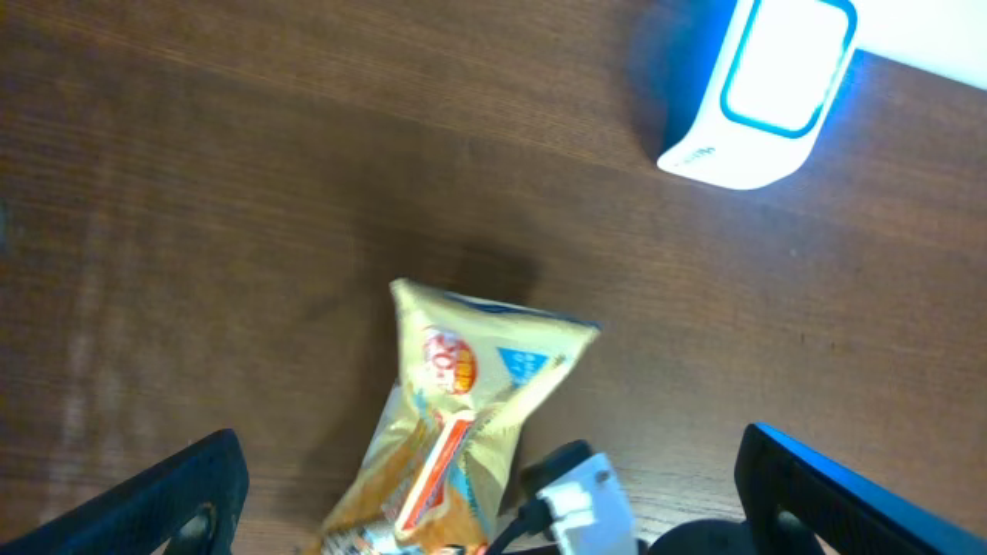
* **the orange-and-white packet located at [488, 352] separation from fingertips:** 176 millimetres
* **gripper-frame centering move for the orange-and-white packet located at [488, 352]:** left: 4 millimetres and down: 83 millimetres
